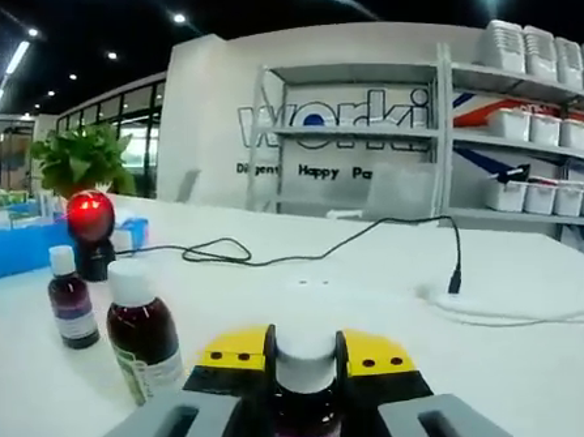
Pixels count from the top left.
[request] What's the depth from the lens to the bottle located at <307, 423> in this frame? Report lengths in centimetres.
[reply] That's 10.2 centimetres.
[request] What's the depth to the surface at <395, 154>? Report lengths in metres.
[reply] 2.334 metres from the camera.
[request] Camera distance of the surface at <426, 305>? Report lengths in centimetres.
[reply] Roughly 33.4 centimetres.
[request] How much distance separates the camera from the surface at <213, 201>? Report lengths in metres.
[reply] Roughly 2.987 metres.
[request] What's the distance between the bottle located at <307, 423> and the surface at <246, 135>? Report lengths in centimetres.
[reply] The distance is about 290.1 centimetres.
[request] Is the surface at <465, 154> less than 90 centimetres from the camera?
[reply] no
